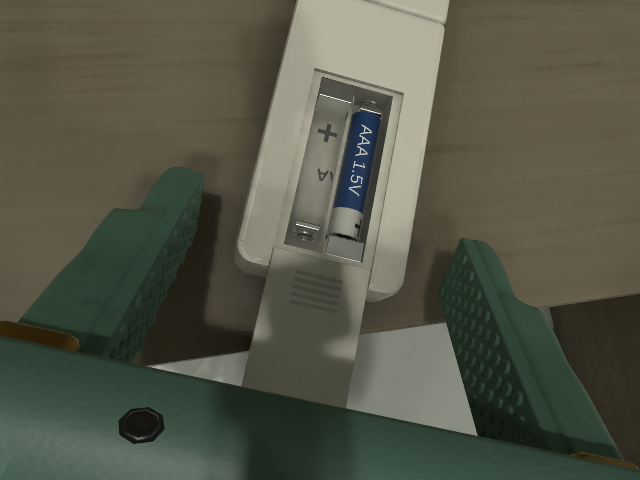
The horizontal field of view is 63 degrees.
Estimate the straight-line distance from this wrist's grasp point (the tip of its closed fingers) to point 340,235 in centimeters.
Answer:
1.0

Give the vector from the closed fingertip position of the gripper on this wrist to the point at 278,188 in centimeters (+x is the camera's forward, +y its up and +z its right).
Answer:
(0.5, 1.4, -1.5)

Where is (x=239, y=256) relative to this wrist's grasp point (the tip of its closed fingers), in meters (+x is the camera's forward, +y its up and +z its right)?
(0.000, -0.006, -0.026)

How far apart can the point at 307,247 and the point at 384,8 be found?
0.086 meters

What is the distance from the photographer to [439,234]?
18.6cm

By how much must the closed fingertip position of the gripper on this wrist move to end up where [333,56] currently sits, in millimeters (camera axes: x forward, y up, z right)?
(19, 58, 2)

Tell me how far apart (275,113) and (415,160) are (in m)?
0.047

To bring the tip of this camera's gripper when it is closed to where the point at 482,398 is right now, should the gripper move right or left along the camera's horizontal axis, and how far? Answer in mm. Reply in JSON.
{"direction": "right", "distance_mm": 33}

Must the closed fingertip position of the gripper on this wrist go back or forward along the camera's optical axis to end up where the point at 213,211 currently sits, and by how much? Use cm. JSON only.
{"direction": "forward", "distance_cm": 2.1}

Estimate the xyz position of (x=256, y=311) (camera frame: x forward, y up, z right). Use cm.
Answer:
(16.9, -2.3, -2.0)

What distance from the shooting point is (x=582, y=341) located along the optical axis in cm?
58.9

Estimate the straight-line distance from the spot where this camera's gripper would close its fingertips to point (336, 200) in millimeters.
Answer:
18

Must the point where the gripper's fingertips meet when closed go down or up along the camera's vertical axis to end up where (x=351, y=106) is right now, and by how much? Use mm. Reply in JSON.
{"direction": "up", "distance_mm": 43}

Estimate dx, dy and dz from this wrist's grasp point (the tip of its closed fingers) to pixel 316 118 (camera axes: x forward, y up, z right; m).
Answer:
(0.027, 0.040, -0.003)

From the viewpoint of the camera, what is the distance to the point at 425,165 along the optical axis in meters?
0.191

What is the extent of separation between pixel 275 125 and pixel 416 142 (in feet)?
0.149

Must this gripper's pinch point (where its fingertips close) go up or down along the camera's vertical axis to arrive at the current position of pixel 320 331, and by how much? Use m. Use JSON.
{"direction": "down", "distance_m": 0.028}

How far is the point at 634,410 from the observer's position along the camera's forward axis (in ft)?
1.720

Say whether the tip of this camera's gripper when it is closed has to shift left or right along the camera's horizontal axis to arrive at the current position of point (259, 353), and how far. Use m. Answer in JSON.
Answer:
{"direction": "left", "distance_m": 0.019}

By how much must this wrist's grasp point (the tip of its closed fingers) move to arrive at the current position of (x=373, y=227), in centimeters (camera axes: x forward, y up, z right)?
(0.9, 0.2, 1.4)
